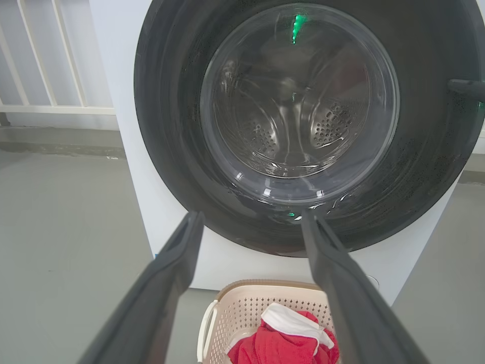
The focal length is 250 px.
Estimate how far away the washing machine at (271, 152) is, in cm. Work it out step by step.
Physical size ≈ 54.7 cm
Edges: (126, 152), (471, 152)
Size in pixels = 471 - 126 = 345 px
Depth = focal length · physical size / size in pixels = 250 · 54.7 / 345 = 39.6 cm
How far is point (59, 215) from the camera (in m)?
0.951
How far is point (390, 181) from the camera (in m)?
0.396
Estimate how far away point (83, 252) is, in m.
0.788
